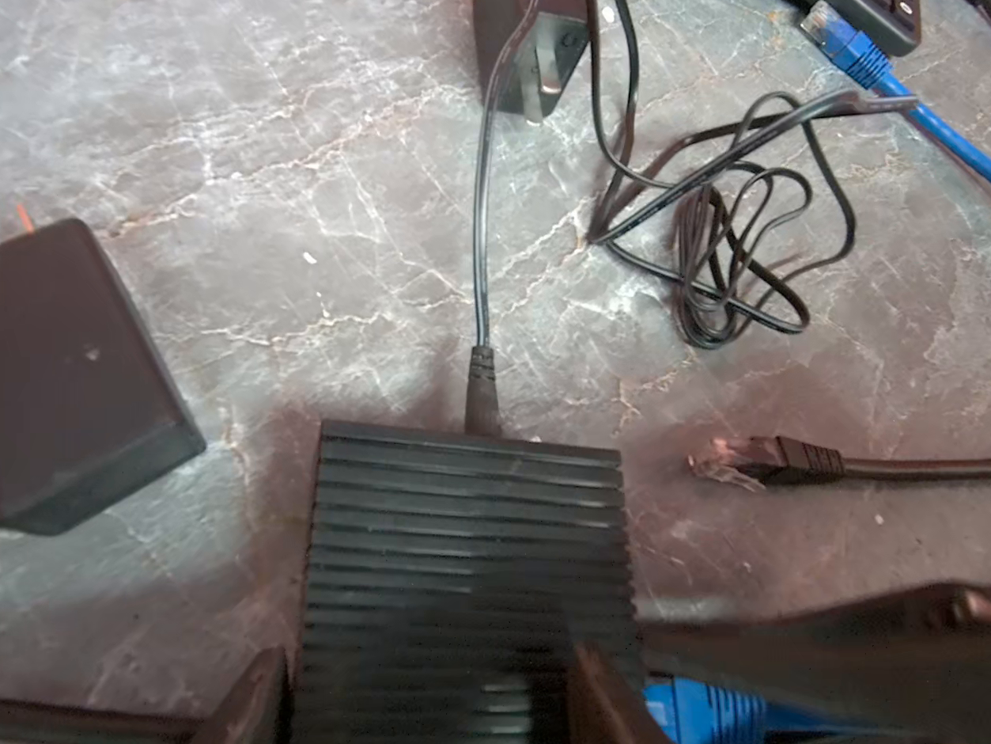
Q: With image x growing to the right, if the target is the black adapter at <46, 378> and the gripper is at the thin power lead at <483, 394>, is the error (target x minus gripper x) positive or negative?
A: negative
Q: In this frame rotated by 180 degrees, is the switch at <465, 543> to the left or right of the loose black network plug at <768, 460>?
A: right
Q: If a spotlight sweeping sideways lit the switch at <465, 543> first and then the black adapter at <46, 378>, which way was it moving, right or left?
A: left
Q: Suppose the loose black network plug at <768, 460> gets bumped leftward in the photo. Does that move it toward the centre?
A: yes
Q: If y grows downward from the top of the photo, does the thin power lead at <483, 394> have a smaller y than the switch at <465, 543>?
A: yes
